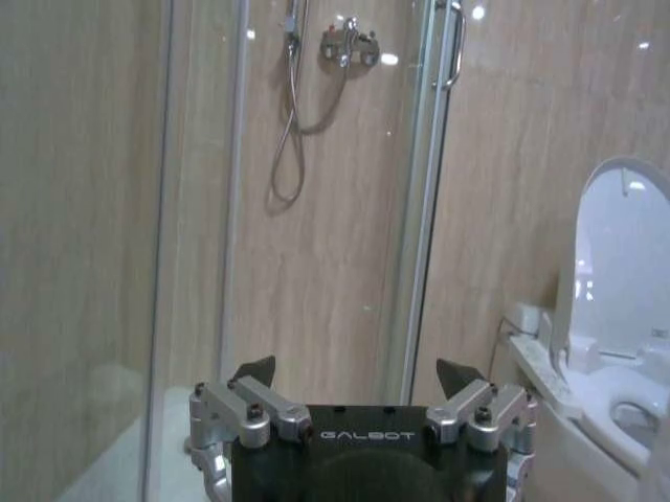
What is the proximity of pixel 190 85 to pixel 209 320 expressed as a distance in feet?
0.852

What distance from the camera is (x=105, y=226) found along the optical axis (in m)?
0.494

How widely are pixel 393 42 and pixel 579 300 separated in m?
0.903

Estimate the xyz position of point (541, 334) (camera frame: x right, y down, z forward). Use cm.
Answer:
(65.0, 19.2, 109.8)

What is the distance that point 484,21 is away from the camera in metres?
1.264

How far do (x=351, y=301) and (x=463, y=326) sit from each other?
1.445 feet

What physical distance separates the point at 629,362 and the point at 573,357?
0.203m

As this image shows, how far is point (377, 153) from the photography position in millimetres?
1278

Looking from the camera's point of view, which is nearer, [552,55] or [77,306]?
[77,306]

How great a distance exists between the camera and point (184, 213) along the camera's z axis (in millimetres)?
490

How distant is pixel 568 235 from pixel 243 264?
3.624ft

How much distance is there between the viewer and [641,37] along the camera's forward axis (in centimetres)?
127.4

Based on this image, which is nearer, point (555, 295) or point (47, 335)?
point (47, 335)

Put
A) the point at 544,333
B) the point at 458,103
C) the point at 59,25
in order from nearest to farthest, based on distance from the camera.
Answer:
the point at 59,25 → the point at 544,333 → the point at 458,103

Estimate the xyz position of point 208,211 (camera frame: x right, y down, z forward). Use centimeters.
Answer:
(-19.8, -4.9, 50.4)

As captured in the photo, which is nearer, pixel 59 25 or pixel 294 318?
pixel 59 25

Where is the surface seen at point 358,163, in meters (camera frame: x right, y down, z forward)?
(0.064, -0.260, 1.280)

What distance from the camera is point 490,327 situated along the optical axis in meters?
1.316

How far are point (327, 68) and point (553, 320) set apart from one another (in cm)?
100.3

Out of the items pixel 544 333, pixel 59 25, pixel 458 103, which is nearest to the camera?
pixel 59 25

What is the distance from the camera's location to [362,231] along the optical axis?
4.244 ft

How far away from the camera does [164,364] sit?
1.641 ft

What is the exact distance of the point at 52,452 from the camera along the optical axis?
0.526 meters
